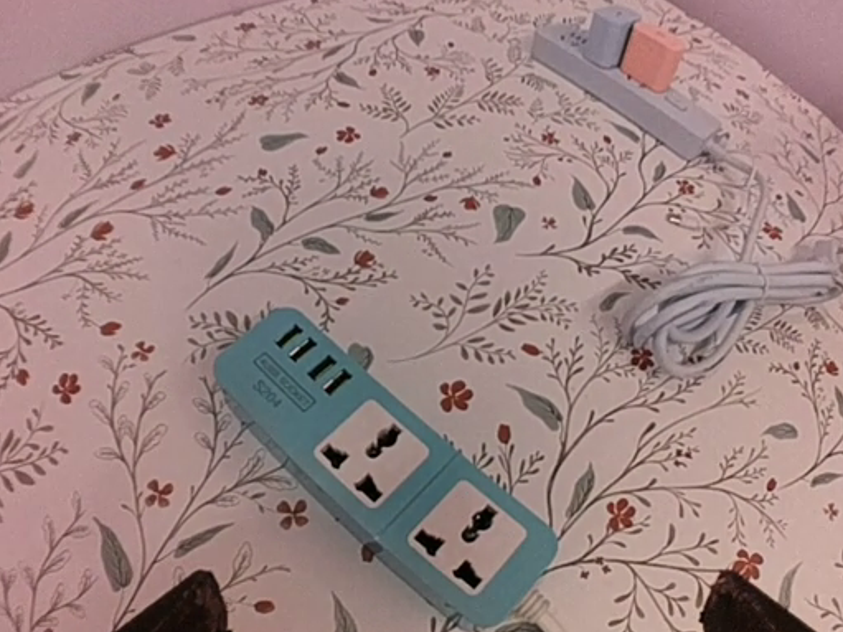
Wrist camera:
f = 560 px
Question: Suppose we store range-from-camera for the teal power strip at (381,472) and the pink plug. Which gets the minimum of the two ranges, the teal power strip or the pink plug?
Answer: The teal power strip.

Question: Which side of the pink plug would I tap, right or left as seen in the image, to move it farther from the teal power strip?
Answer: Left.

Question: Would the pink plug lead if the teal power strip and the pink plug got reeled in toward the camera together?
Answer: No.

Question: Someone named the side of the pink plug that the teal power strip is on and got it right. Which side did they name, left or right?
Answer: Left.

